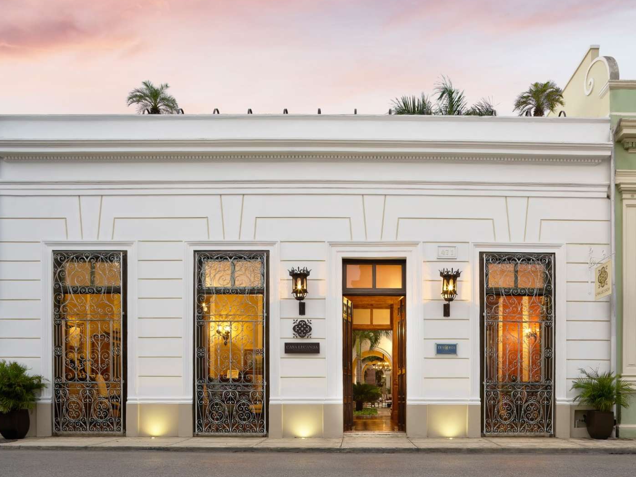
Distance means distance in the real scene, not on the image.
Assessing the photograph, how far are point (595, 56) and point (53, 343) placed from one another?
1179 centimetres

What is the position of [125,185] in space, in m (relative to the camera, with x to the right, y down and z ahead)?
(-3.34, -0.93, 12.09)

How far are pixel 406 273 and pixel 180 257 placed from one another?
12.8 feet

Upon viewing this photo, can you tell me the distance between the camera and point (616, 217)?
12.2 metres

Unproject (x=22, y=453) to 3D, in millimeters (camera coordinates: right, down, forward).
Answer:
(-4374, 3190, 10310)

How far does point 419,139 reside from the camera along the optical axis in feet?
39.2

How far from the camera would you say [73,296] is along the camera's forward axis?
12028 mm

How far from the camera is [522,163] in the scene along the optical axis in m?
12.3

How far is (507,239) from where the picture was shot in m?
12.1

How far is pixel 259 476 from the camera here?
28.4ft

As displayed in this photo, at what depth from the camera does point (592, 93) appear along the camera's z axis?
13159 millimetres

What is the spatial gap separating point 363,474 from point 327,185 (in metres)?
5.10

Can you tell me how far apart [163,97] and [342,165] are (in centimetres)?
620

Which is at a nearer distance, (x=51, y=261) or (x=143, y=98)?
(x=51, y=261)

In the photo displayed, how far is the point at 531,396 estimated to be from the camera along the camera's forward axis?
39.5ft

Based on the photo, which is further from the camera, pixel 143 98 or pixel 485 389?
pixel 143 98

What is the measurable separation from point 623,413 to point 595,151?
4.46 meters

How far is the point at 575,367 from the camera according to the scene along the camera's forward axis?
1199 centimetres

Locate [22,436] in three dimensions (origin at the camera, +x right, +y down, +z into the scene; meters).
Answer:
(-4.91, 3.29, 11.56)

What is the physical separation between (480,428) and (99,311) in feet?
22.2
